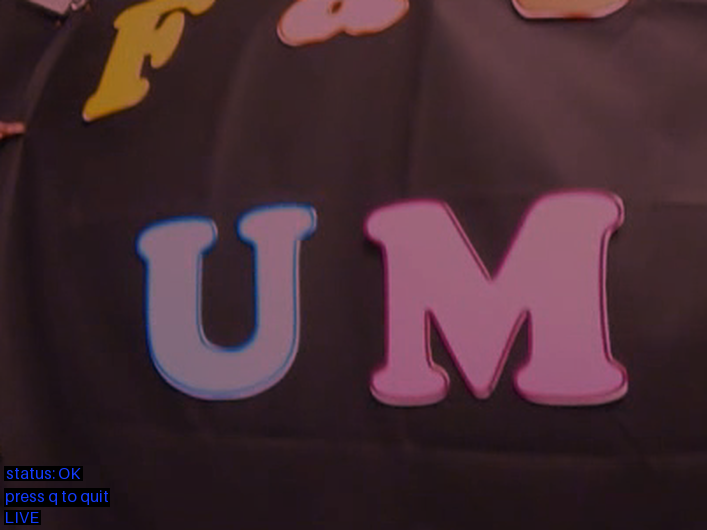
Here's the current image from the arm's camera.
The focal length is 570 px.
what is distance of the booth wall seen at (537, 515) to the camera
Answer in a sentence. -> It's about 68.3cm away.
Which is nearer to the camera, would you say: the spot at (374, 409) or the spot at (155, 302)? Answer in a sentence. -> The spot at (374, 409) sits closer.
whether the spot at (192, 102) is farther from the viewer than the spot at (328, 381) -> yes
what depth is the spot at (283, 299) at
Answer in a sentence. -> The depth is 84.5cm.
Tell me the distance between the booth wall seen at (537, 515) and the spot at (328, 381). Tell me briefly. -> About 36.2cm, straight-line.
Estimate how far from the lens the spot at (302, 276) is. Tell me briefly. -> Maybe 84.2cm.
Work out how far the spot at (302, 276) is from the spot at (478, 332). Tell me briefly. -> Around 27.3cm.
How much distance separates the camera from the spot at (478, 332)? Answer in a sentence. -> It's about 74.5cm away.
